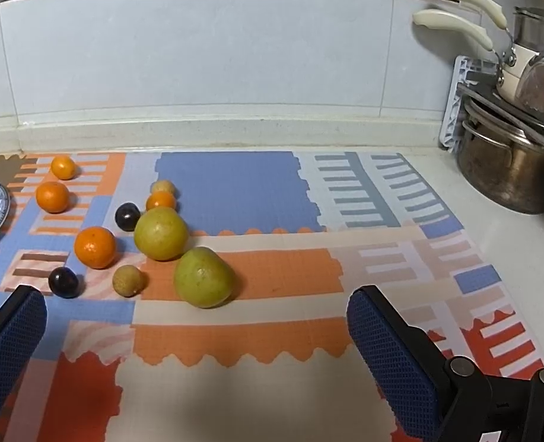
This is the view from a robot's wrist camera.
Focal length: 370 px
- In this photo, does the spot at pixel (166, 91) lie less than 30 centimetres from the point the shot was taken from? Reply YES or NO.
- NO
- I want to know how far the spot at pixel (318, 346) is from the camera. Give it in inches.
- 10.9 inches
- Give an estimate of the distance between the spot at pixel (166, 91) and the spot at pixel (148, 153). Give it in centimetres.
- 9.6 centimetres
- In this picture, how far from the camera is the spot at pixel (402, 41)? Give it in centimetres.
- 49.5 centimetres
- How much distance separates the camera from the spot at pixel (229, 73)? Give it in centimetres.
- 48.7 centimetres
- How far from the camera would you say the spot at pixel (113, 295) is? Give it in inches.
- 11.5 inches
